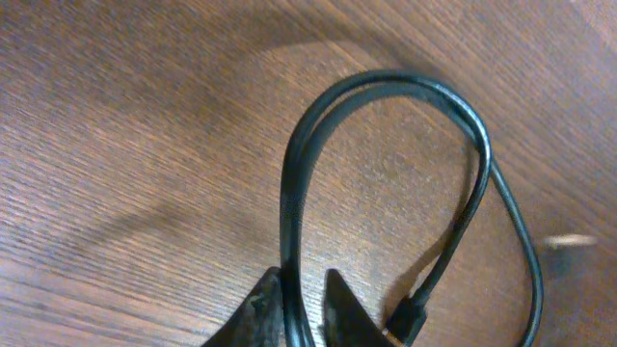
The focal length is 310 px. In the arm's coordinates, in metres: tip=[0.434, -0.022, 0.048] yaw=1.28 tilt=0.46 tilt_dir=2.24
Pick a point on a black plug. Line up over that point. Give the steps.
Black plug: at (408, 318)
Spot straight below the gripper: (274, 234)
Gap right in the picture ≈ 0.072 m
Gap up in the picture ≈ -0.049 m
Picture right, in the arm's axes = (cos(yaw), sin(yaw)) = (cos(1.28), sin(1.28)) = (0.287, 0.958)
Picture up, in the arm's axes = (-sin(yaw), cos(yaw)) = (-0.958, 0.287)
Move = gap right · picture right + gap up · picture up = 0.072 · (0.287, 0.958) + (-0.049) · (-0.958, 0.287) = (0.068, 0.055) m
New position = tip + move = (0.434, -0.022) + (0.068, 0.055) = (0.502, 0.033) m
Distance to move = √(0.068² + 0.055²) = 0.087 m
Lined up to begin with (within 0.02 m)? 0.087 ≥ 0.02, so no
